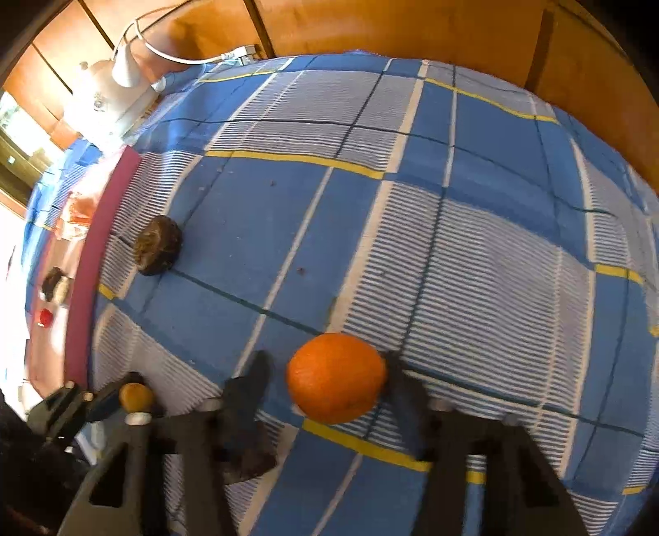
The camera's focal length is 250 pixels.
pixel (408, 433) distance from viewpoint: 7.2 cm.
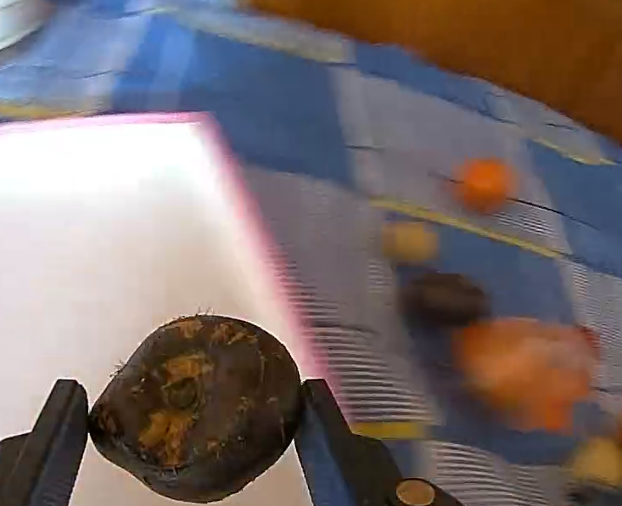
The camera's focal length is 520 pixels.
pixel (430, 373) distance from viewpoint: 25.3 cm.
